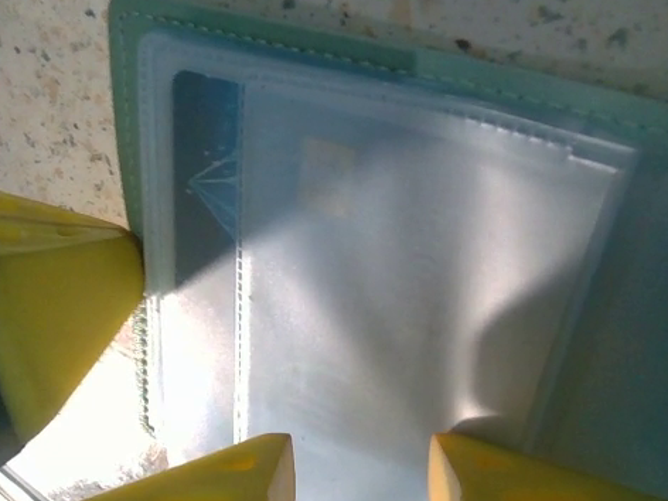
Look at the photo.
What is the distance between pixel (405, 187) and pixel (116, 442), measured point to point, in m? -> ~0.132 metres
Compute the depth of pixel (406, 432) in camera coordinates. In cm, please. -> ~9.7 centimetres
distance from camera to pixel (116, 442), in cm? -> ~16.7 centimetres
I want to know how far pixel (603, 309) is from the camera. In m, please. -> ~0.074 metres
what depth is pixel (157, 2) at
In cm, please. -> ~10.1 centimetres
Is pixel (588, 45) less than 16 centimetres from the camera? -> Yes
